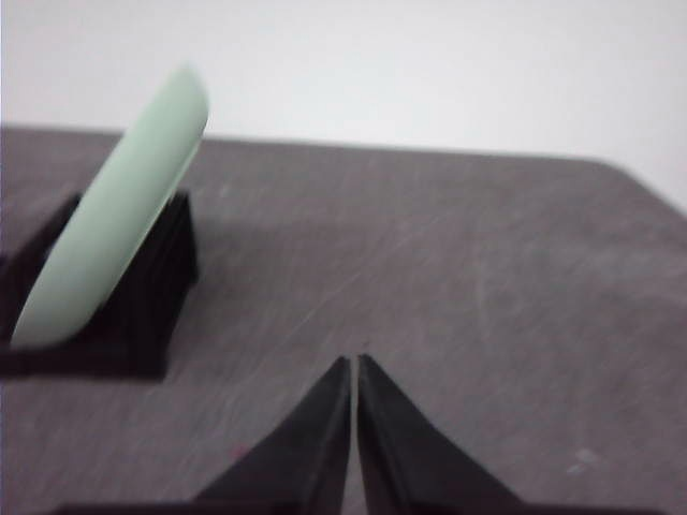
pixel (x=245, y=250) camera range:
44.1 centimeters
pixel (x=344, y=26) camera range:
63.3 centimeters
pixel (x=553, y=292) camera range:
41.8 centimeters
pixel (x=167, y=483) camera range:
24.6 centimeters
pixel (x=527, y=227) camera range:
51.8 centimeters
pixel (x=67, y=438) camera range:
26.4 centimeters
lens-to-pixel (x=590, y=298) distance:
41.4 centimeters
